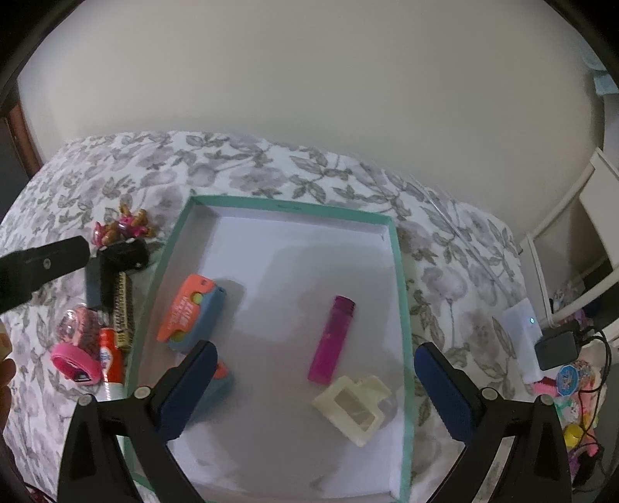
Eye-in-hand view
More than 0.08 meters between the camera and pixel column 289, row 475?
yes
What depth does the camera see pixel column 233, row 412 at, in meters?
0.160 meters
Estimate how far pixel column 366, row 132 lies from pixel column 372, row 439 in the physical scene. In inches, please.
15.6 inches
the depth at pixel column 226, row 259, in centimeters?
22.9 centimeters
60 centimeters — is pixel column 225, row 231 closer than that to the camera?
yes
